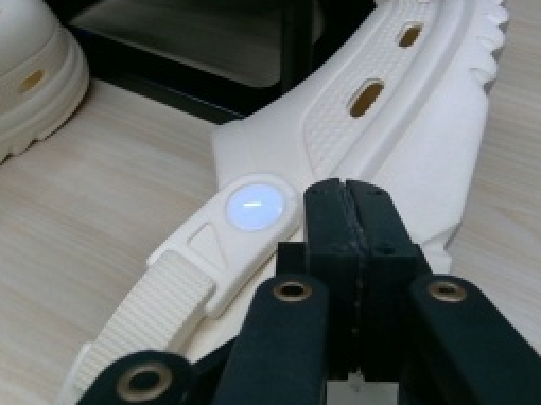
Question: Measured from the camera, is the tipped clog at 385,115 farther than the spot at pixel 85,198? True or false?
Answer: false

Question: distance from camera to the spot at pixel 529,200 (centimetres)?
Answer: The distance between the lens and the spot at pixel 529,200 is 24.4cm.

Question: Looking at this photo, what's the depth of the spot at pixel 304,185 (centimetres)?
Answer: The camera is separated from the spot at pixel 304,185 by 13.4cm.

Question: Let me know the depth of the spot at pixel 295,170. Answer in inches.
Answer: The range from the camera to the spot at pixel 295,170 is 5.5in.

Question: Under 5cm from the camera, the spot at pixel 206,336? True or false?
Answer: false

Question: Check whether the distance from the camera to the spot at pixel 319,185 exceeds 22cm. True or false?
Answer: false

